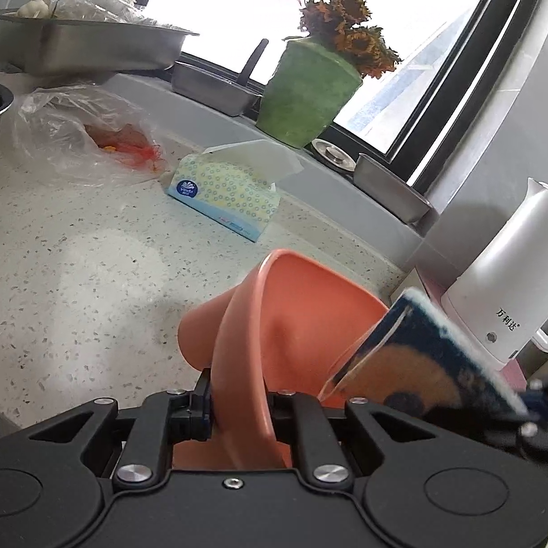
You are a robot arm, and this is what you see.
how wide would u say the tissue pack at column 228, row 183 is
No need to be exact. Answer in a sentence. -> Side to side, the width of the tissue pack at column 228, row 183 is about 117 millimeters.
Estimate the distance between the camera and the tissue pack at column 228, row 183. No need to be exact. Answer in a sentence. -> The image puts the tissue pack at column 228, row 183 at a depth of 385 millimeters.
